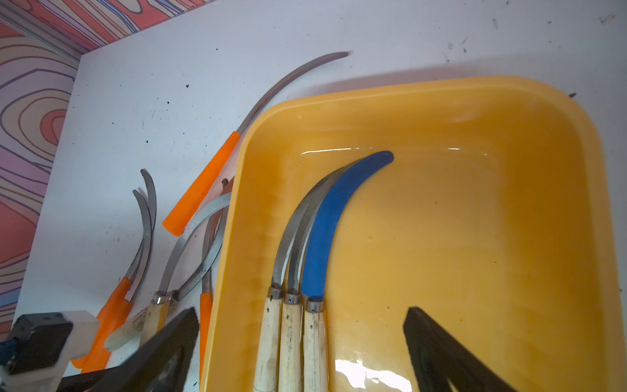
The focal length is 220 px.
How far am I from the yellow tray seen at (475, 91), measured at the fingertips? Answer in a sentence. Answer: The straight-line distance between the gripper tips and the yellow tray seen at (475, 91) is 18.2 centimetres.
